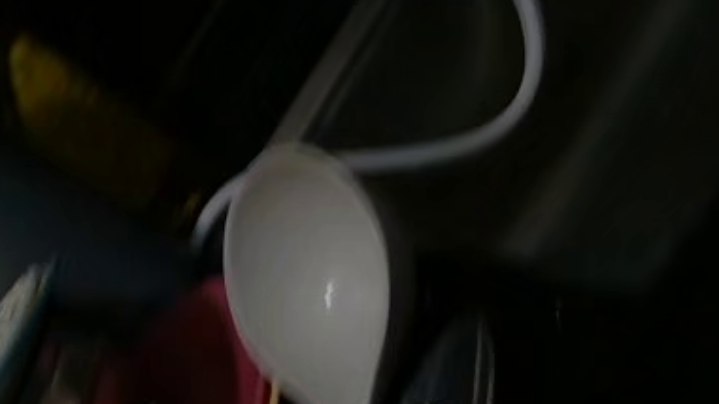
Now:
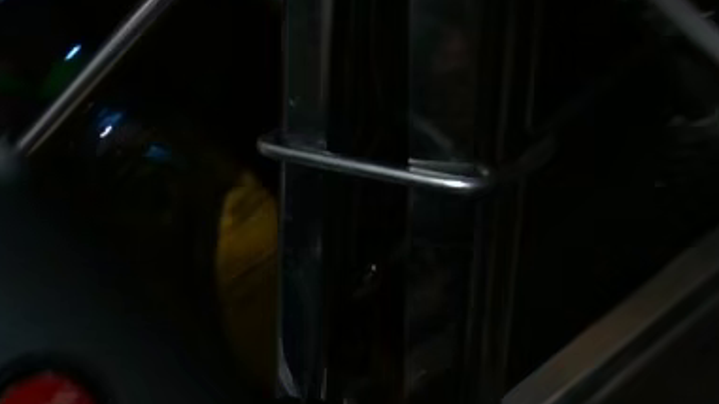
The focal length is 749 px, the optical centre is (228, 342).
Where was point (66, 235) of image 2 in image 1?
out of view
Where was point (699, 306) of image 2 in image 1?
[379, 34]
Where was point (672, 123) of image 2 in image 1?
out of view
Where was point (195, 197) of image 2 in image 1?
out of view
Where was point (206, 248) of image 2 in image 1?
[10, 102]
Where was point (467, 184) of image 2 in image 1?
moved
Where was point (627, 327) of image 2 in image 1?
[335, 64]
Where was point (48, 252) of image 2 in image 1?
out of view
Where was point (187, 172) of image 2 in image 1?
out of view
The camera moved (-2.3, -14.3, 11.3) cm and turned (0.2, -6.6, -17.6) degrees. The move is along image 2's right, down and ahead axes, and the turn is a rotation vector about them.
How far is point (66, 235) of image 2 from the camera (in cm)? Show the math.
Match in image 1: out of view, so can't triangulate
Depth ≈ 27.7 cm
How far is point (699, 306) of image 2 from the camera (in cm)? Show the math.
Match in image 1: (379, 34)
Lens distortion: too large to triangulate
Depth ≈ 38.2 cm
